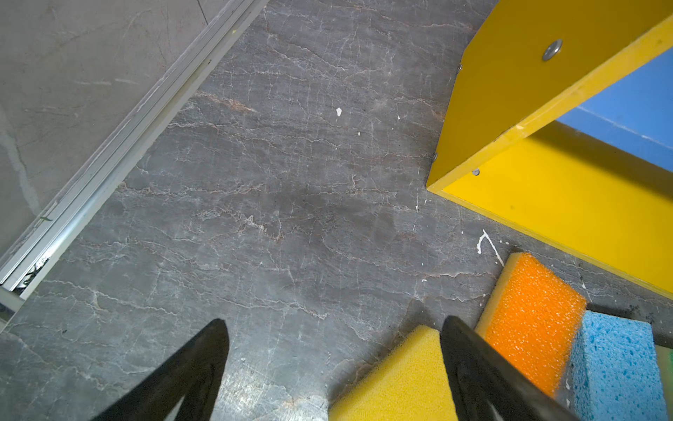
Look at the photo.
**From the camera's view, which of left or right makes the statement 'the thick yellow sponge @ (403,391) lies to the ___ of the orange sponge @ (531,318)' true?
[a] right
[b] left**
b

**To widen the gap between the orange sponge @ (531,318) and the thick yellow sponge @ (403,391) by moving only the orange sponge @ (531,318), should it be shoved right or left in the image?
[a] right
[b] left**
a

